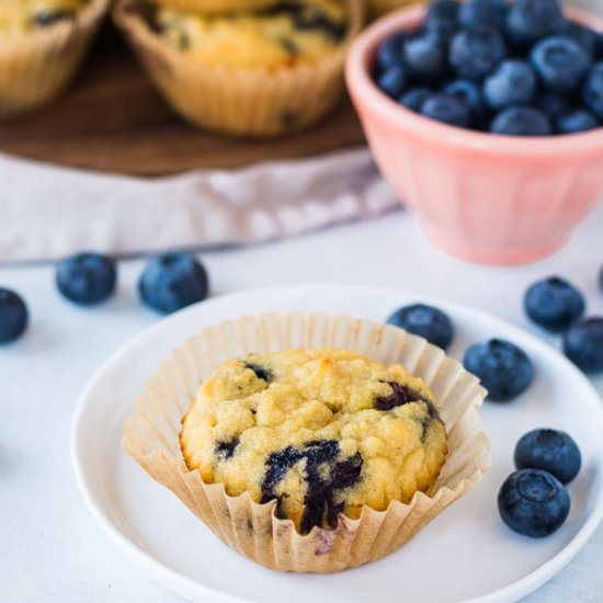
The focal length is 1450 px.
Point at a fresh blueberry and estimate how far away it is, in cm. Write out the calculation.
Location: (500, 368)
Endpoints: (469, 348), (526, 387)
Size in pixels = √((526 − 469)² + (387 − 348)²) = 69 px
Actual size ≈ 1.7 cm
Distance = focal length × actual size / size in pixels = 1450 × 1.7 / 69 = 35.7 cm
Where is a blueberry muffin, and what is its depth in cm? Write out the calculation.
Location: (316, 434)
Endpoints: (182, 423), (445, 443)
Size in pixels = √((445 − 182)² + (443 − 423)²) = 264 px
Actual size ≈ 5.5 cm
Distance = focal length × actual size / size in pixels = 1450 × 5.5 / 264 = 30.2 cm
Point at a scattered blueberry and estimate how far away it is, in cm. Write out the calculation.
Location: (173, 282)
Endpoints: (138, 289), (206, 274)
Size in pixels = √((206 − 138)² + (289 − 274)²) = 70 px
Actual size ≈ 1.9 cm
Distance = focal length × actual size / size in pixels = 1450 × 1.9 / 70 = 39.4 cm
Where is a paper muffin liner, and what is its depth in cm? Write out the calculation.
Location: (263, 520)
Endpoints: (125, 431), (487, 451)
Size in pixels = √((487 − 125)² + (451 − 431)²) = 363 px
Actual size ≈ 8.0 cm
Distance = focal length × actual size / size in pixels = 1450 × 8.0 / 363 = 32.0 cm
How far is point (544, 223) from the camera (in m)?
0.396
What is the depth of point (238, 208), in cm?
43.6
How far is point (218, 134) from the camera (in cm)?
47.1
